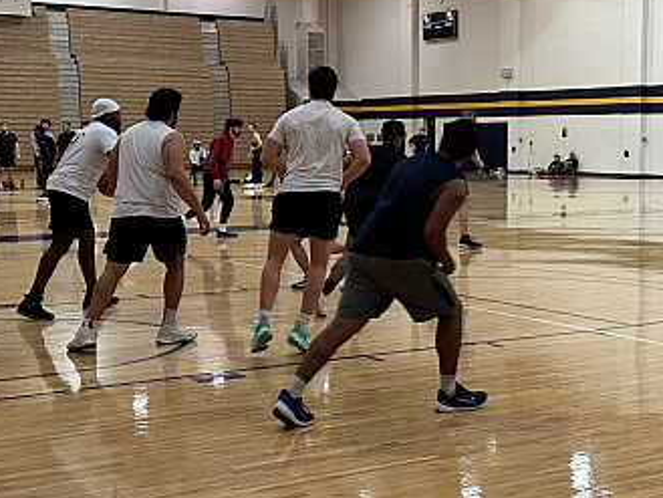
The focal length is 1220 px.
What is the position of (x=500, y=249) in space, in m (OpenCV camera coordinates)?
(2.08, 0.00, 14.75)

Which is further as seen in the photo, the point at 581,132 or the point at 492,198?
the point at 581,132

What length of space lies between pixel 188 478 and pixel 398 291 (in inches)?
52.8

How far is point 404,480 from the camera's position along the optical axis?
16.2 ft

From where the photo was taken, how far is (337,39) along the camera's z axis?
1882 inches

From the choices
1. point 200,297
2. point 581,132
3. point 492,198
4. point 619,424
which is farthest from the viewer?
point 581,132

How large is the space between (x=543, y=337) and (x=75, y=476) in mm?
4126

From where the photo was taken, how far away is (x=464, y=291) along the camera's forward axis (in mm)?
10815

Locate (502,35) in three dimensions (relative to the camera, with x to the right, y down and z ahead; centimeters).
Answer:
(586, -729, 4094)

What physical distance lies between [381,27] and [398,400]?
40137 millimetres

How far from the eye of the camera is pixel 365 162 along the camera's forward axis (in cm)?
788

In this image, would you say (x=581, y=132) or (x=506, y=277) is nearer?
(x=506, y=277)

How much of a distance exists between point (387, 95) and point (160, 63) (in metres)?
8.47

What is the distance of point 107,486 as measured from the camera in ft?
16.2

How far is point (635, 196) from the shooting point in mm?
26988

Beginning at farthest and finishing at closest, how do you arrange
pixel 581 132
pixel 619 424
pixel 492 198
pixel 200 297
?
pixel 581 132, pixel 492 198, pixel 200 297, pixel 619 424

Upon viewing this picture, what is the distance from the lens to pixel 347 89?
157 feet

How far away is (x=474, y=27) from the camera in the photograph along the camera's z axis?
41979 millimetres

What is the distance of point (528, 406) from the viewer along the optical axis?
6.27 metres

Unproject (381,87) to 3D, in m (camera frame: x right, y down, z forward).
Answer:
(1.94, -6.09, 45.79)

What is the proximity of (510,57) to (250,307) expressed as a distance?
3232 centimetres

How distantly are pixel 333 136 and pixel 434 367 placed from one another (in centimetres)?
155
